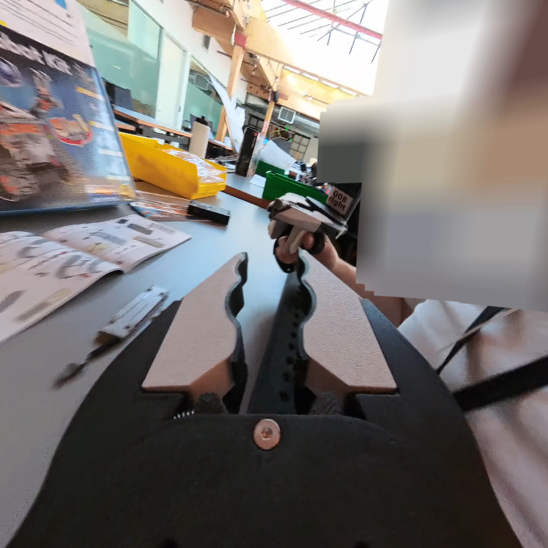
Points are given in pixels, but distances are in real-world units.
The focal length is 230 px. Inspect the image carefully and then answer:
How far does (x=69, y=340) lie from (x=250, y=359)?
16.7 centimetres

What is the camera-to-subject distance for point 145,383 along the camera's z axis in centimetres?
6.4

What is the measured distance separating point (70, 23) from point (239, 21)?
680.2cm

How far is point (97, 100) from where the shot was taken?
39.4 cm

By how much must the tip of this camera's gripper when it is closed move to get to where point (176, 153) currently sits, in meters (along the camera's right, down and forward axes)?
(-0.327, -0.390, 0.621)

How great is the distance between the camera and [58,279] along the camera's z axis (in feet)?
0.793

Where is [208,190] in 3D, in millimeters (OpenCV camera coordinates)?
(-212, -269, 743)

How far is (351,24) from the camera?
15.432 ft

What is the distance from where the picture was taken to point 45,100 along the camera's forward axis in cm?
32.5

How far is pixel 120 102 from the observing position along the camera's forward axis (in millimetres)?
2766

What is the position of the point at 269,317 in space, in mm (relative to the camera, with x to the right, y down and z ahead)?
(-7, 63, 332)

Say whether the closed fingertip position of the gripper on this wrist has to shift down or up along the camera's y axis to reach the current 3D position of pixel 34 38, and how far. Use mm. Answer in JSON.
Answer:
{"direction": "up", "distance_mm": 378}

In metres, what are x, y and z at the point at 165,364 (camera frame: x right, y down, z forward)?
(-0.033, 0.027, 0.069)

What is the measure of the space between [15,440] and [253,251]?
421mm

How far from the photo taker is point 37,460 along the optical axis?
13.5cm

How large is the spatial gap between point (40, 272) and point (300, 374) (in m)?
0.291

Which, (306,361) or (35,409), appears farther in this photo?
(35,409)

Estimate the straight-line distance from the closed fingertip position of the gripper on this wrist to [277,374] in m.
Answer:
0.133

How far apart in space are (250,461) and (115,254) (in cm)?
35.5

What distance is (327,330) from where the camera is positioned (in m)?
0.080

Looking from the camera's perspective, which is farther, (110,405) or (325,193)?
(325,193)

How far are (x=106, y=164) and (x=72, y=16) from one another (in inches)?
11.95

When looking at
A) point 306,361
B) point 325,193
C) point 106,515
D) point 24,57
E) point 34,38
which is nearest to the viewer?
point 106,515

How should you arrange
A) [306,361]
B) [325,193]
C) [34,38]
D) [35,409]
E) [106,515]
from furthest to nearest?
[325,193], [34,38], [35,409], [306,361], [106,515]

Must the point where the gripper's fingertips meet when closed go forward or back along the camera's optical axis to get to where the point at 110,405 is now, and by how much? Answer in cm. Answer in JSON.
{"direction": "back", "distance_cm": 9.3}

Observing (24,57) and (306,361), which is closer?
(306,361)

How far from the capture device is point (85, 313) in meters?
0.232
